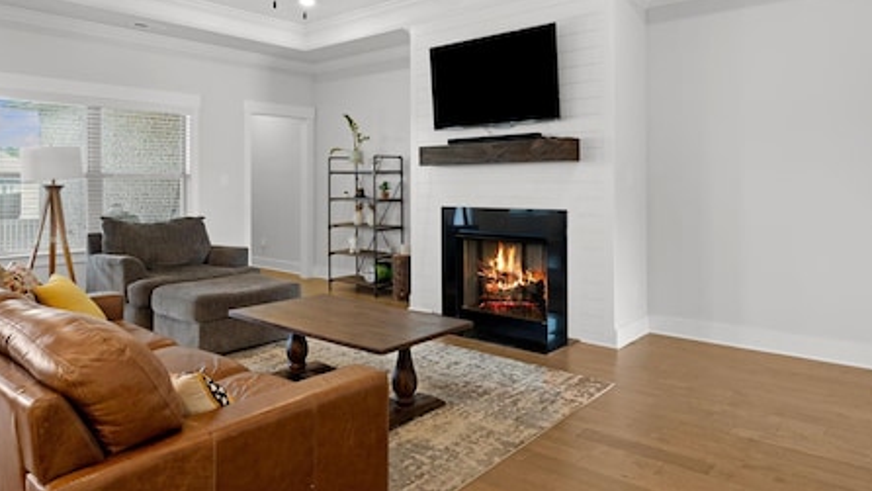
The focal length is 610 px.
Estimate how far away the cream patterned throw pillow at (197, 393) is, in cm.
179.6
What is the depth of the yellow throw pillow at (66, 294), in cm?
288.2
